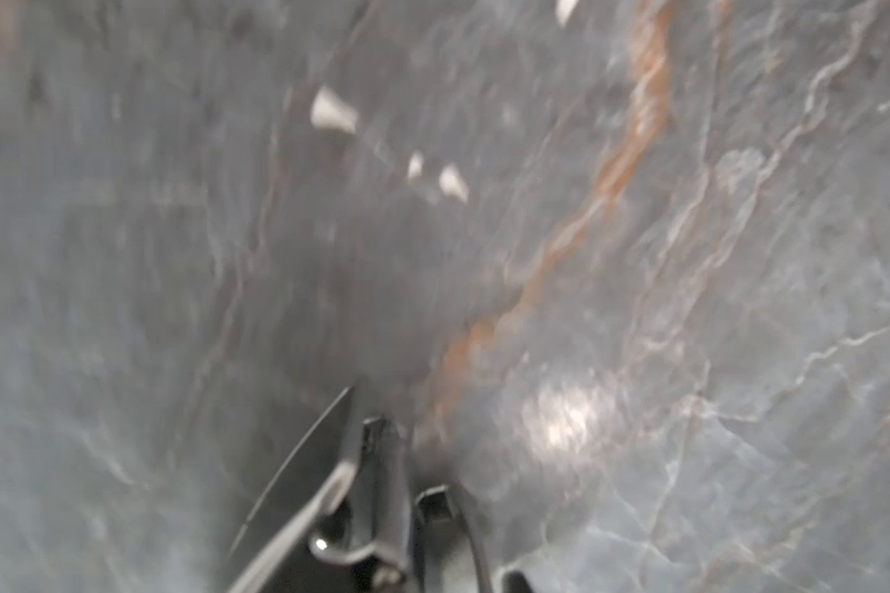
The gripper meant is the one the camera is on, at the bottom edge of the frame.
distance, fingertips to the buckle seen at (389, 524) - 3.2 cm
